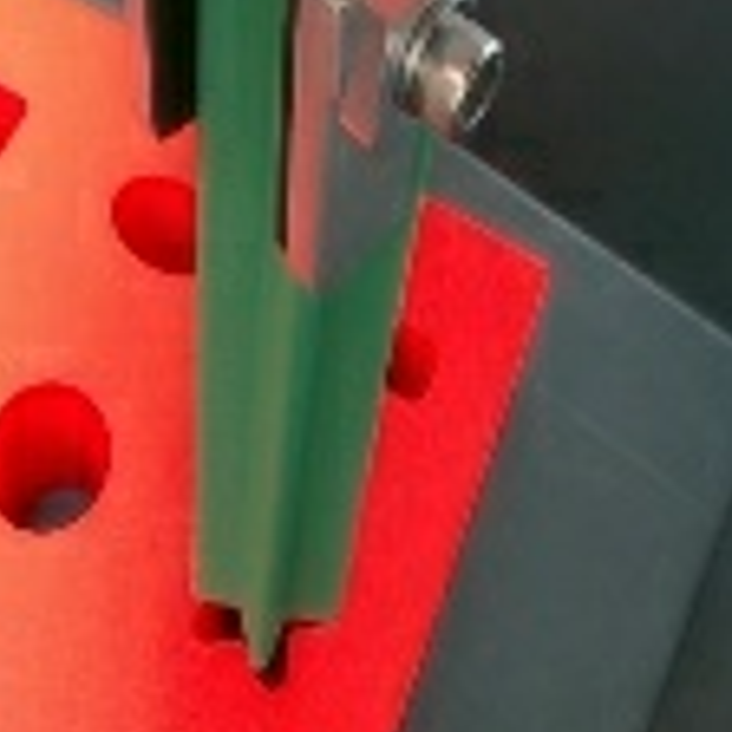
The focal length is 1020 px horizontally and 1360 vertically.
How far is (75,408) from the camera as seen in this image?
11.32 inches

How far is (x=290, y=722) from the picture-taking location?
0.838 ft

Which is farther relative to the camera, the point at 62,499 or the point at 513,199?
the point at 513,199

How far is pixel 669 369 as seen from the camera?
379 millimetres

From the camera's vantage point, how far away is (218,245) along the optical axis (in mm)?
170

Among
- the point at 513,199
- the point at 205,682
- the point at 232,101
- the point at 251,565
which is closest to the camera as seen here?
the point at 232,101

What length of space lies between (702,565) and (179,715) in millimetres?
184

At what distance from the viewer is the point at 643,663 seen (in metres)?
0.33

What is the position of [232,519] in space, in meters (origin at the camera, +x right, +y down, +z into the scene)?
(-0.028, 0.024, 0.213)

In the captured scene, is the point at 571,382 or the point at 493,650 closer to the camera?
the point at 493,650

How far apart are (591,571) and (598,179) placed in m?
0.11

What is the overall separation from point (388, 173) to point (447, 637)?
0.660 ft

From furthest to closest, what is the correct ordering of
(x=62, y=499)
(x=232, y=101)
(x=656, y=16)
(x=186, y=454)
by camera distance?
(x=656, y=16) → (x=62, y=499) → (x=186, y=454) → (x=232, y=101)

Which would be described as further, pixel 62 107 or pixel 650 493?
pixel 650 493

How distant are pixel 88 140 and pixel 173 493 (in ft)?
0.32

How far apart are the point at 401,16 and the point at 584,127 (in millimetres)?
268

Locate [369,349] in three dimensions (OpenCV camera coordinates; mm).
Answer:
(0, -2, 184)

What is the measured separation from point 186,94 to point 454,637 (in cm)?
20.4

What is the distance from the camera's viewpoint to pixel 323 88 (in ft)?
0.41

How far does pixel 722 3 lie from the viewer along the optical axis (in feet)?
1.06

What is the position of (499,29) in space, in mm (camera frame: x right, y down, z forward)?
(46, -89, 367)

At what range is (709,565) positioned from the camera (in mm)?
351

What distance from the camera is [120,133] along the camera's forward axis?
1.053ft
